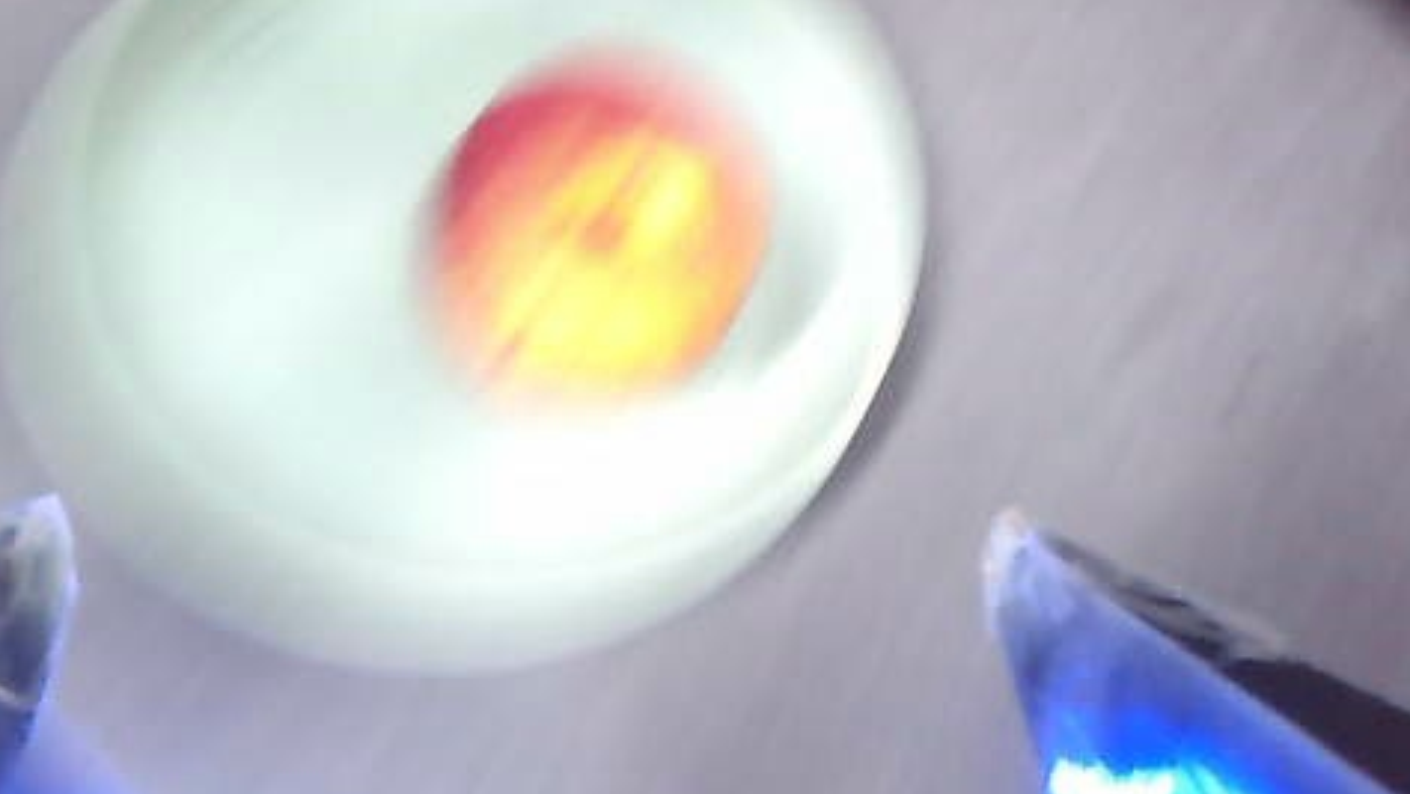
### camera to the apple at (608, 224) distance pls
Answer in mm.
The apple at (608, 224) sits about 260 mm away.

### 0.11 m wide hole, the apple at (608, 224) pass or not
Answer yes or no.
yes

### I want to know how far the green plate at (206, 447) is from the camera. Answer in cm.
It's roughly 31.5 cm from the lens.

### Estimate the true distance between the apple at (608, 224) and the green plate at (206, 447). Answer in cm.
Roughly 11.7 cm.

